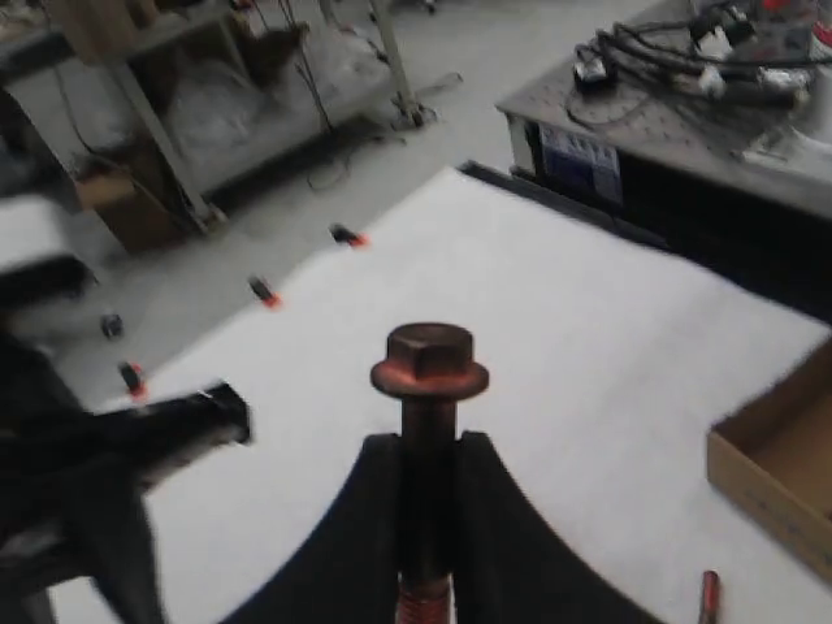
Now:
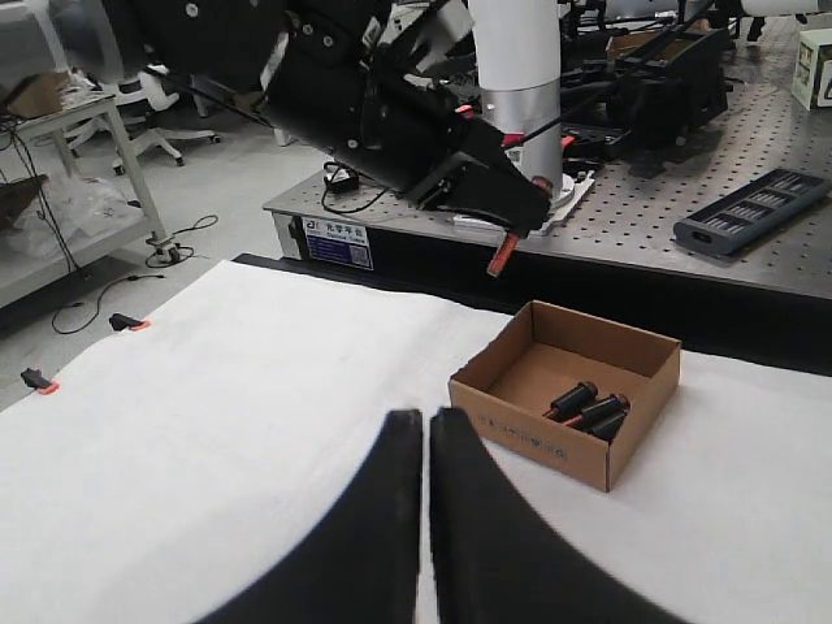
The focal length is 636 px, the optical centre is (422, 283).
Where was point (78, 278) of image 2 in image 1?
[330, 136]
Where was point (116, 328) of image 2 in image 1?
[336, 237]
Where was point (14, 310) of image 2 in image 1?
[278, 158]
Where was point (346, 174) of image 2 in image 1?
[601, 67]
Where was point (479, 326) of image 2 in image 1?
[754, 325]
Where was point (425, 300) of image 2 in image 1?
[685, 271]
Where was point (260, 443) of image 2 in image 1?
hidden
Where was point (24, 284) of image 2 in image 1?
[284, 137]
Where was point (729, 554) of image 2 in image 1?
out of view
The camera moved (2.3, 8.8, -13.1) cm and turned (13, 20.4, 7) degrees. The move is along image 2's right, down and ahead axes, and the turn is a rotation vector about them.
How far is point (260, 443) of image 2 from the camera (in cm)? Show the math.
In image 1: hidden, so can't triangulate
Estimated depth ≈ 59.3 cm
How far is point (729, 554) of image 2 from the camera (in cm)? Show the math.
In image 1: out of view, so can't triangulate
Estimated depth ≈ 43.5 cm
